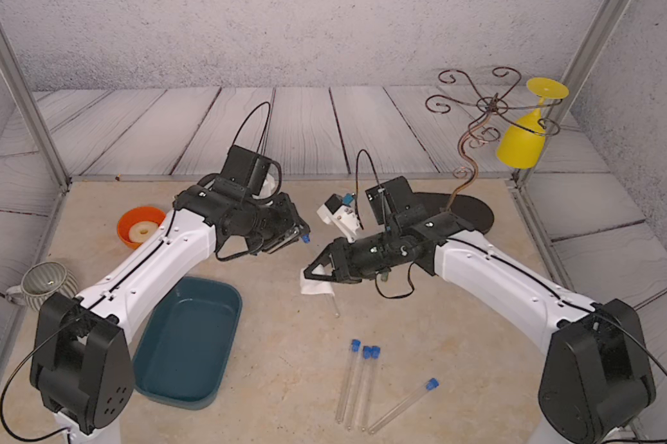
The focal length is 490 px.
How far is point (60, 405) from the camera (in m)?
0.50
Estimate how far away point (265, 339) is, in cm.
95.3
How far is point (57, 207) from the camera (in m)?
1.24
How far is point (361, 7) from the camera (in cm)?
94.7
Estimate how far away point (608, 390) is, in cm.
46.8
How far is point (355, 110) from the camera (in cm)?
113.4
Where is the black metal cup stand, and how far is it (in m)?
(490, 110), 0.920 m
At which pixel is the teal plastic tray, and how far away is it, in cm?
(184, 348), 94.0 cm
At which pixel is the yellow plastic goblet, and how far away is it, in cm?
(520, 144), 98.8 cm
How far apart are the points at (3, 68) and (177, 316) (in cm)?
62.3
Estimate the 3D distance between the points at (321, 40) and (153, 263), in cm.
65.9
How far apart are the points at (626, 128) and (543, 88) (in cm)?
17.0
